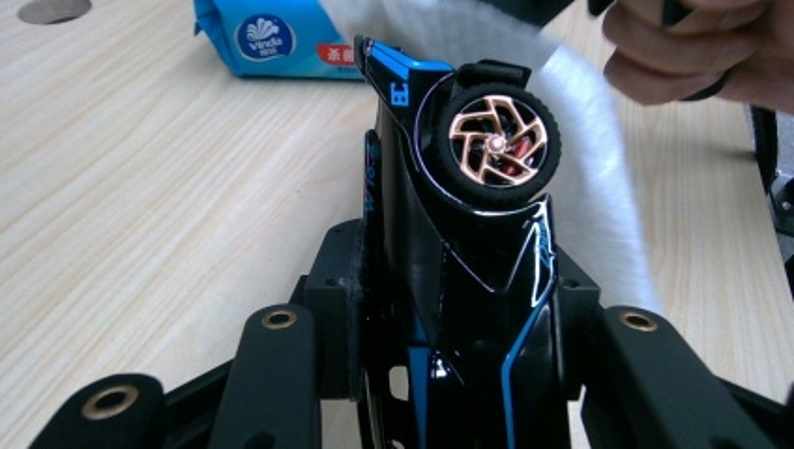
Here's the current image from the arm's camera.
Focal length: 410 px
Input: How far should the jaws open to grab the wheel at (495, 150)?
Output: 22 millimeters
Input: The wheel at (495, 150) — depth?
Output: 74 millimeters
